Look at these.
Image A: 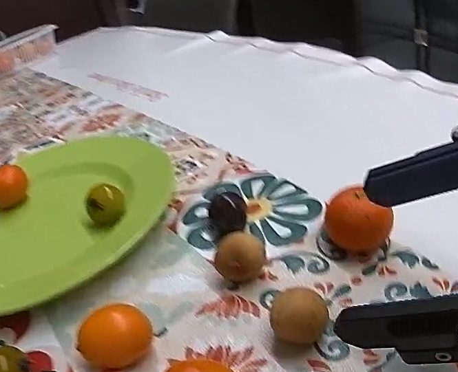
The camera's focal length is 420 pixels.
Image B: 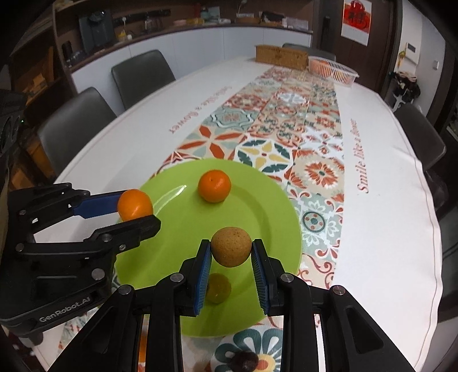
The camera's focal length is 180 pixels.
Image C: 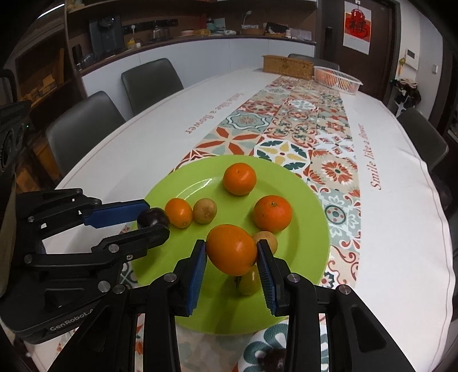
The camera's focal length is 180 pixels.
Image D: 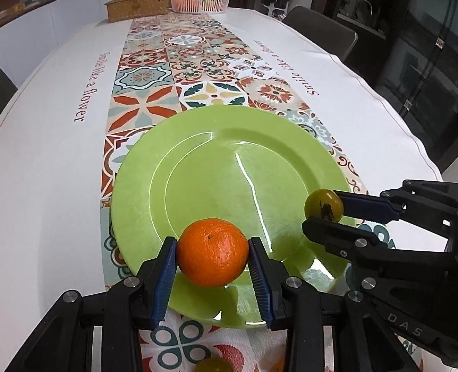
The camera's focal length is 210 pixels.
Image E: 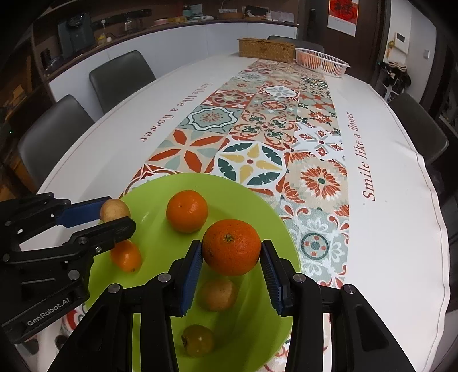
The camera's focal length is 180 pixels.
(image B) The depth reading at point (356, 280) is six inches.
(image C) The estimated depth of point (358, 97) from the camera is twenty-three inches.
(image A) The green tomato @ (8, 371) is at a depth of seven inches.
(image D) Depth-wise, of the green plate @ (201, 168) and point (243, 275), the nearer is point (243, 275).
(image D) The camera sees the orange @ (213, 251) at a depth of four inches.
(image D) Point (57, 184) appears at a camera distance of seven inches.
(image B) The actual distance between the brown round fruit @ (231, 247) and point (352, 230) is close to seven inches.
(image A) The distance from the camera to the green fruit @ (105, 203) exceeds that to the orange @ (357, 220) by two inches.
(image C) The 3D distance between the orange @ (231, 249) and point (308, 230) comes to four inches.
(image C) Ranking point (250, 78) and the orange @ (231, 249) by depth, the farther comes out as point (250, 78).
